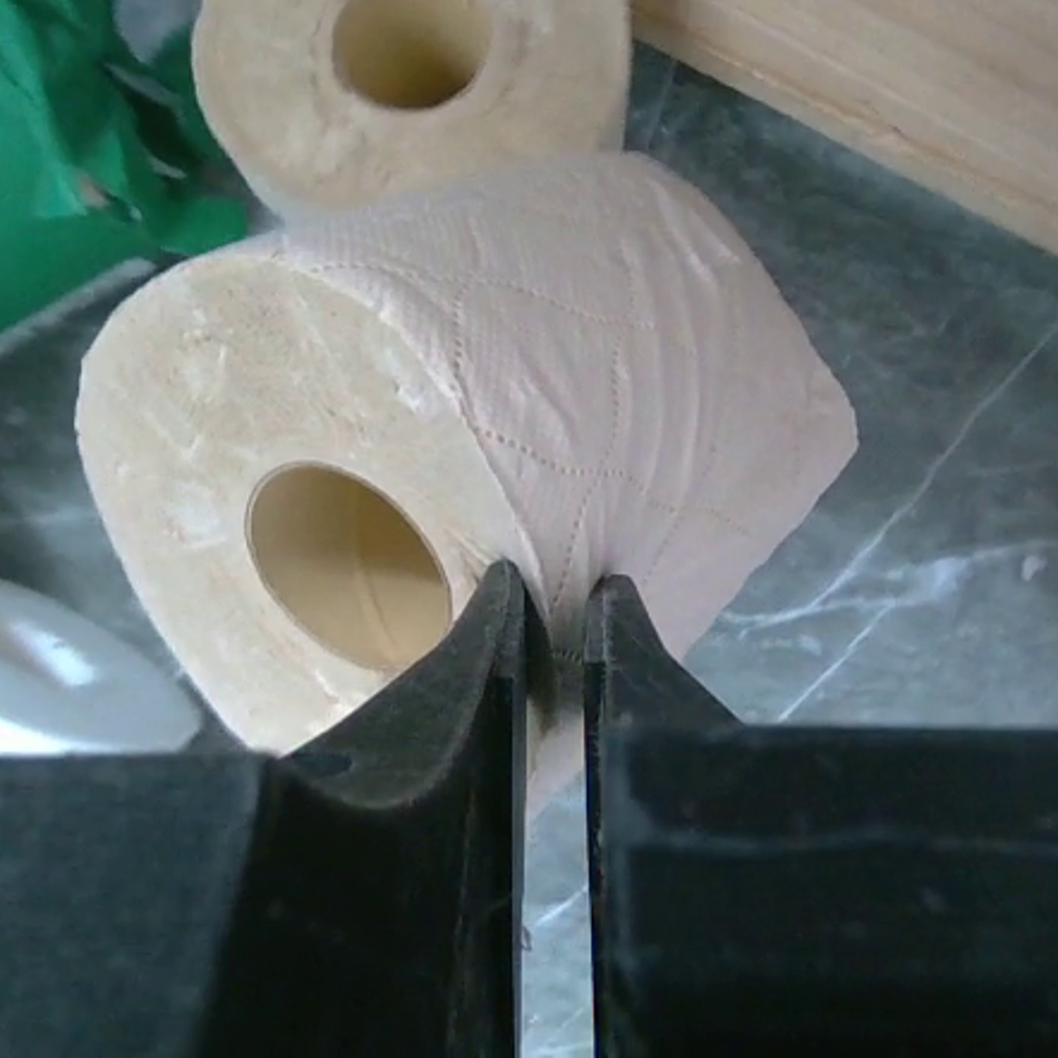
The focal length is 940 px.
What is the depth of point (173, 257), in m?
0.325
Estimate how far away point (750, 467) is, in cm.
16.9
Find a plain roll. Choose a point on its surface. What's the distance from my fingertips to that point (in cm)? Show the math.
Where the fingertips would meet: pixel (589, 583), depth ≈ 14.9 cm
Plain roll: pixel (386, 51), depth ≈ 25.4 cm
Forward = object depth - fingertip depth = 25.4 - 14.9 = 10.5 cm
Right of the fingertips ≈ -5.7 cm
Down from the fingertips ≈ -13.2 cm
Straight-line distance = sqrt(forward^2 + right^2 + down^2) = sqrt(10.5^2 + (-5.7)^2 + (-13.2)^2) = 17.8 cm
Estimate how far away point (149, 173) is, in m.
0.288
